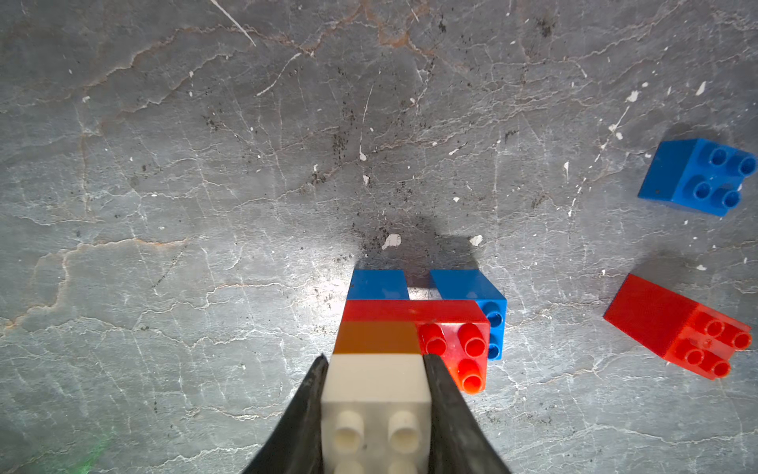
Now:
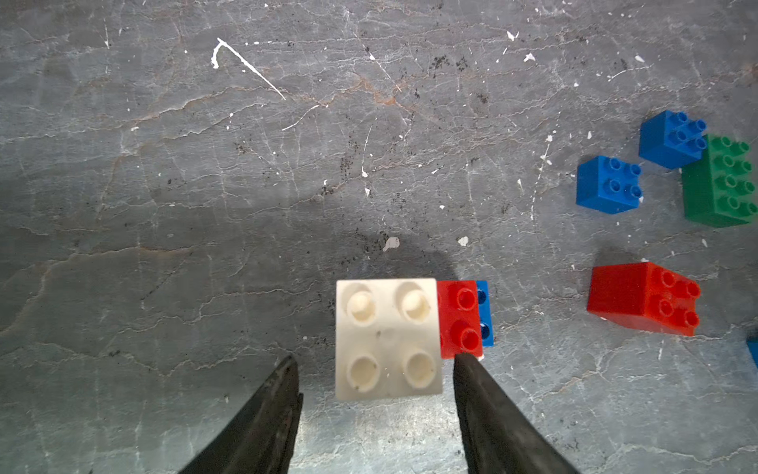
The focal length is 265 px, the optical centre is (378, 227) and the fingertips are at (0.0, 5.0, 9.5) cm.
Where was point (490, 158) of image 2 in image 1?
[534, 130]
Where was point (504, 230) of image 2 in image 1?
[529, 229]
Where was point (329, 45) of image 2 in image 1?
out of view
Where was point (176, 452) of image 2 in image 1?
[212, 397]
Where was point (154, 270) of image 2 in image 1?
[156, 261]
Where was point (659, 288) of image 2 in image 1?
[698, 335]
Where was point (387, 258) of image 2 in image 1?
[387, 256]
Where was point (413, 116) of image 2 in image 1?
[433, 65]
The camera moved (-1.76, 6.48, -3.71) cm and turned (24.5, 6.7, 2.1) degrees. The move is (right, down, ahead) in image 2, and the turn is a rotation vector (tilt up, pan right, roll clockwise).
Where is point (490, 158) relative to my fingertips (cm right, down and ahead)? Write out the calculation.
Same point in image 1: (534, 130)
Lens distortion: small
With the camera's turn undone = (534, 130) rotated by (-24.5, -6.7, -2.1) degrees = (486, 245)
Shift in y = 245 - 158 = 87 px
Pixels from centre = 245 - 227 = 18 px
Depth = (focal length * move down - pixels from centre * move ahead) / shift = (265 * 6.48 - 18 * (-3.71)) / 87 = (1717.2 - (-66.78)) / 87 = 1783.98 / 87 = 20.5 cm
Right of the camera ~ 8.7 cm
Down from the camera ~ -5.0 cm
From the fingertips = (right, down, depth) - fingertips = (8.7, -5.0, 20.5) - (0.0, 5.0, 9.5) = (8.7, -10.0, 11.0) cm
If I closed now, would that point be between the fingertips? no
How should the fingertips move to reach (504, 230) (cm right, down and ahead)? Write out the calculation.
Same point in image 1: (529, 229)
Lens distortion: small
With the camera's turn undone = (529, 229) rotated by (-24.5, -6.7, -2.1) degrees = (504, 341)
Shift in y = 341 - 230 = 111 px
Pixels from centre = 341 - 227 = 114 px
Depth = (focal length * move down - pixels from centre * move ahead) / shift = (265 * 6.48 - 114 * (-3.71)) / 111 = (1717.2 - (-422.94)) / 111 = 2140.14 / 111 = 19.3 cm
Right of the camera = (x - centre x) * depth / focal length = (504 - 378) * 19.3 / 265 = 9.2 cm
Down from the camera = (y - centre y) * depth / focal length = (230 - 227) * 19.3 / 265 = 0.2 cm
From the fingertips = (right, down, depth) - fingertips = (9.2, 0.2, 19.3) - (0.0, 5.0, 9.5) = (9.2, -4.8, 9.8) cm
If I closed now, would that point be between the fingertips? no
